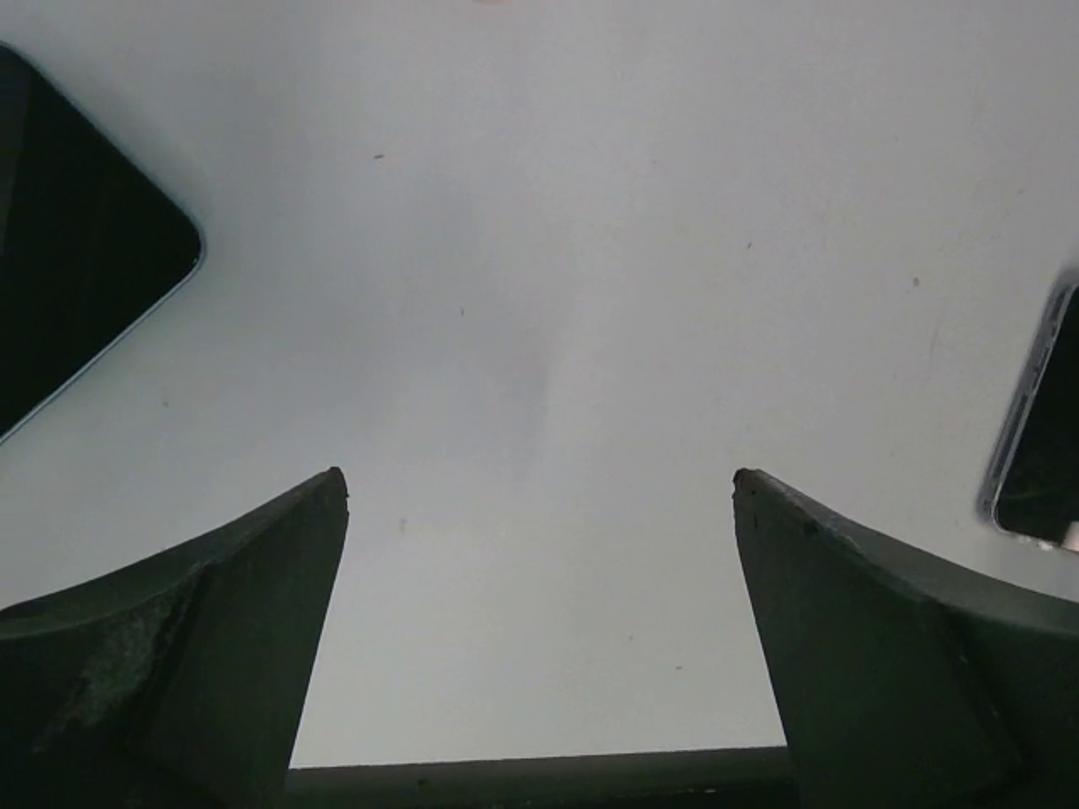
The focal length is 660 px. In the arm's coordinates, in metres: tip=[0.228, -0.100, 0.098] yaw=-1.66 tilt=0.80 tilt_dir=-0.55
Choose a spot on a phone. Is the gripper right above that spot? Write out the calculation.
Phone: pixel (95, 243)
Spot straight below the gripper: (434, 418)
Gap right in the picture ≈ -0.093 m
Gap up in the picture ≈ 0.058 m
Picture right, in the arm's axes = (cos(yaw), sin(yaw)) = (cos(-1.66), sin(-1.66)) = (-0.089, -0.996)
Picture up, in the arm's axes = (-sin(yaw), cos(yaw)) = (0.996, -0.089)
Move = gap right × picture right + gap up × picture up = -0.093 × (-0.089, -0.996) + 0.058 × (0.996, -0.089) = (0.066, 0.087) m
Target = tip + move = (0.228, -0.100) + (0.066, 0.087) = (0.294, -0.013) m
Length of the move = √(0.066² + 0.087²) = 0.109 m
Lined up (within 0.02 m)? 0.109 ≥ 0.02, so no
